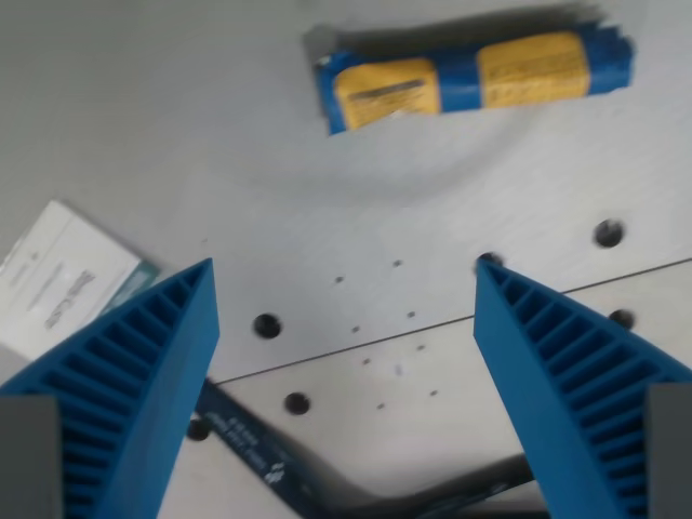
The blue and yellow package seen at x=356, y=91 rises 3 centimeters from the tabletop.
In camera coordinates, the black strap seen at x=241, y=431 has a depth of 43 centimeters.
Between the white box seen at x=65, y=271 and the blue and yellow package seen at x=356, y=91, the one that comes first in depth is the blue and yellow package.
